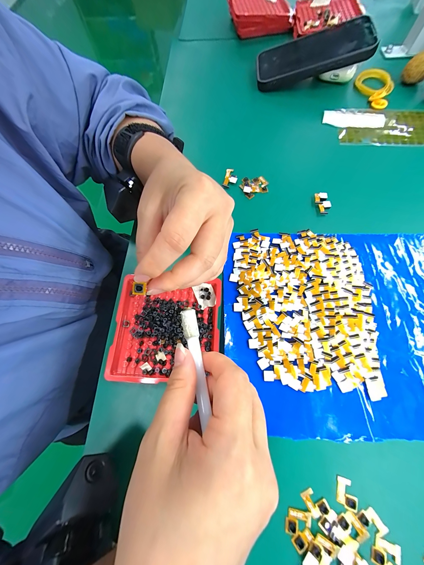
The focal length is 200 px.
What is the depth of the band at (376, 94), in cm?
30.8
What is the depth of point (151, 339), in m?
0.19
